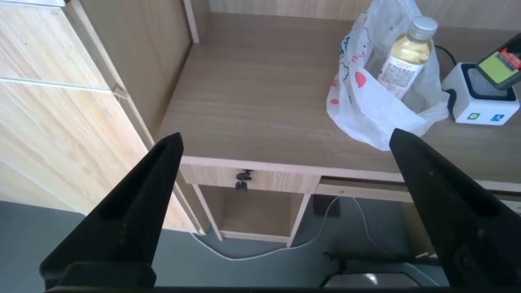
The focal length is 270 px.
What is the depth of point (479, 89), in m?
0.488
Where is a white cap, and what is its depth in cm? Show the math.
Pixel: (422, 28)
Edges: (411, 22), (433, 34)
Apparent size = sqrt((433 - 411)**2 + (34 - 22)**2) = 25 px
Actual size ~ 3.7 cm
Depth = focal length * actual size / apparent size = 270 * 3.7 / 25 = 40.0 cm
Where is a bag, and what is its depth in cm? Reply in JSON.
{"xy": [368, 112], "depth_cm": 44.9}
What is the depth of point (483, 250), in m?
0.074
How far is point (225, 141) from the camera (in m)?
0.486
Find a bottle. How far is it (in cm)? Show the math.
Pixel: (411, 49)
Edges: (393, 44), (424, 64)
Apparent size = sqrt((424 - 393)**2 + (64 - 44)**2) = 37 px
Actual size ~ 5.9 cm
Depth = focal length * actual size / apparent size = 270 * 5.9 / 37 = 43.1 cm
